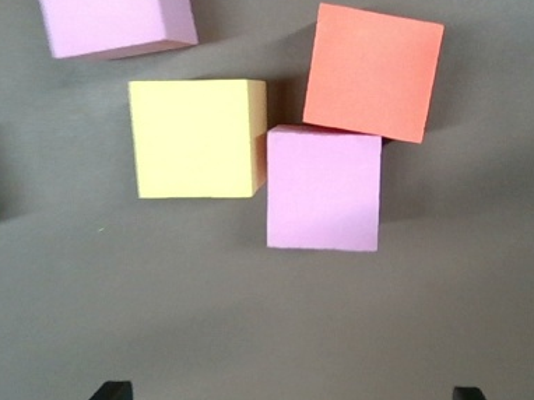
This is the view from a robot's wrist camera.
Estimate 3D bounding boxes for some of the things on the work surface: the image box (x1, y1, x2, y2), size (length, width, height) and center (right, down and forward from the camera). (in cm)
1. yellow cube: [130, 80, 267, 199]; [6.6, 6.0, 6.2]; [-3.2, -3.7, 31.6] cm

